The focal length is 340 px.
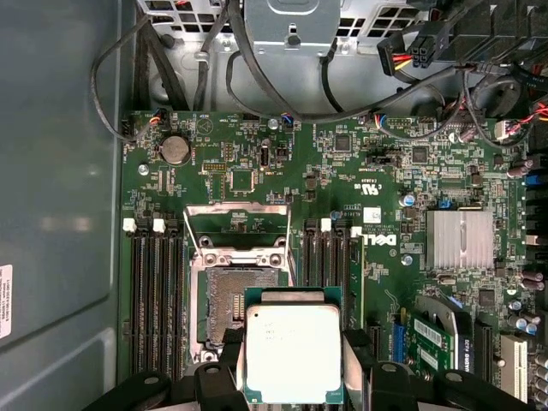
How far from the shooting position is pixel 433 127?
254mm

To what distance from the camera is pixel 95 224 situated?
217 millimetres

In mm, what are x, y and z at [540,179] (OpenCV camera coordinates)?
(194, -22, 243)

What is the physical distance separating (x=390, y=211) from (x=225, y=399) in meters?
0.198

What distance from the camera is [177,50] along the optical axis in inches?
10.56

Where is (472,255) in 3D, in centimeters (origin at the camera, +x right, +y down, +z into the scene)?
(14.3, 3.3, 24.2)

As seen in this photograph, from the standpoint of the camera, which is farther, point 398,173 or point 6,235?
point 398,173

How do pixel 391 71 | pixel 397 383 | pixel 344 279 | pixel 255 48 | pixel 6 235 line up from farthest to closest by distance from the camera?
1. pixel 344 279
2. pixel 391 71
3. pixel 255 48
4. pixel 6 235
5. pixel 397 383

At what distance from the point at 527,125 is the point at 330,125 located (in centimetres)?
14.9

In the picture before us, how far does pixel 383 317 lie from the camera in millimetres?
249

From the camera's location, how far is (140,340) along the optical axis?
0.801 ft

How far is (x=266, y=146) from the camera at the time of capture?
0.235 metres

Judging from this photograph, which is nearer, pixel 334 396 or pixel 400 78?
pixel 334 396

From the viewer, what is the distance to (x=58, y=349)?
0.588ft

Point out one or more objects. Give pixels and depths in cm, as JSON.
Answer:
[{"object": "thin silver-frame cpu cover", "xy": [237, 229], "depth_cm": 24.9}, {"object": "small square silver-topped cpu", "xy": [294, 352], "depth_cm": 13.9}]

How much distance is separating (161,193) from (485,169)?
243 mm

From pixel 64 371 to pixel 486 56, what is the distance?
0.306 meters

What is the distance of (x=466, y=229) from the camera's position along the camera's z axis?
0.794 ft
